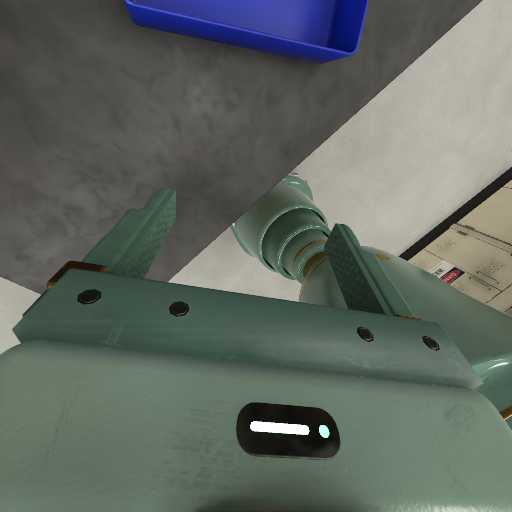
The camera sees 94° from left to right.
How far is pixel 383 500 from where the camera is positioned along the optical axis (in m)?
0.038

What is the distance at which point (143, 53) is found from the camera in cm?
28.6

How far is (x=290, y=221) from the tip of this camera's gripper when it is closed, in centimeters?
70.7

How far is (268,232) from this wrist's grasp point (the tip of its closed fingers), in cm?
73.9

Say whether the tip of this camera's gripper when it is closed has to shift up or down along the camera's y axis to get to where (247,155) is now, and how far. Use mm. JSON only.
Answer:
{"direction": "up", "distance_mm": 140}

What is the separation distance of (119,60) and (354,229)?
1706mm

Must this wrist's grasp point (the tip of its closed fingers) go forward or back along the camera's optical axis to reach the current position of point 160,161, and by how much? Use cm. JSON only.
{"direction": "forward", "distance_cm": 19.8}

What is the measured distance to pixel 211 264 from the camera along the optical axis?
151.2 cm

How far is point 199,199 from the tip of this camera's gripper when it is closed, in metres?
0.270

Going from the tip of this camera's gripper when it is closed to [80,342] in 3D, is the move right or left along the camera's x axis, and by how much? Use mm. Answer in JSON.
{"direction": "left", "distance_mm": 36}

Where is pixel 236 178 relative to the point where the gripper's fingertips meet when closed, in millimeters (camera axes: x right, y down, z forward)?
(-32, -107, 245)

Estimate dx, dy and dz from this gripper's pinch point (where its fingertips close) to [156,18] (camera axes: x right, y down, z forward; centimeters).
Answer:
(-10.1, -21.9, 9.0)

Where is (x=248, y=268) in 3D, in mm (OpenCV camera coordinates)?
(-51, 85, 1619)

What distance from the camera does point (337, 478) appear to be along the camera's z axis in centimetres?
3.9

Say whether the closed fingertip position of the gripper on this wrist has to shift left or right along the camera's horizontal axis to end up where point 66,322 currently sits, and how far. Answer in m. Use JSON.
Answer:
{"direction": "left", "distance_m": 0.040}

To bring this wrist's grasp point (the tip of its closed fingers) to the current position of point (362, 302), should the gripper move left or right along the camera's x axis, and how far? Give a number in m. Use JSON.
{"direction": "right", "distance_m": 0.049}

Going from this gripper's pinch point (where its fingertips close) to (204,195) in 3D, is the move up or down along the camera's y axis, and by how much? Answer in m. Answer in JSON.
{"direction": "up", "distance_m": 0.078}

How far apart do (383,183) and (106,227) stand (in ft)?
5.634

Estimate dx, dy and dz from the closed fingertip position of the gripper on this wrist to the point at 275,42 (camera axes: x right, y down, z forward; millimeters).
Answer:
(22, -224, 124)

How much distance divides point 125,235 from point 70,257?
37.1 centimetres
